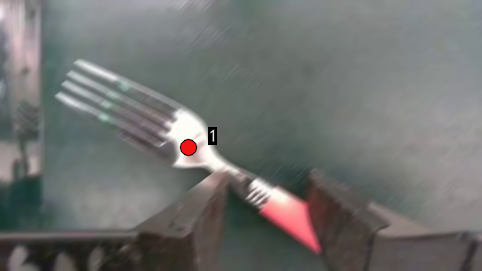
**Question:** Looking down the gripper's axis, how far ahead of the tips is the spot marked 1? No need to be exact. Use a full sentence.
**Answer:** The approach depth from the fingertips to the spot marked 1 is about 15 mm.

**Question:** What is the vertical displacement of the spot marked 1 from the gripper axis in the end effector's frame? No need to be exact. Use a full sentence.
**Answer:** In the gripper's frame, the spot marked 1 sits relative to its pointing line, up or down, at 10 mm up.

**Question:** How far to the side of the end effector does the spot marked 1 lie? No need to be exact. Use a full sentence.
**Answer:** Laterally, the spot marked 1 lies away from the gripper tips by 37 mm left.

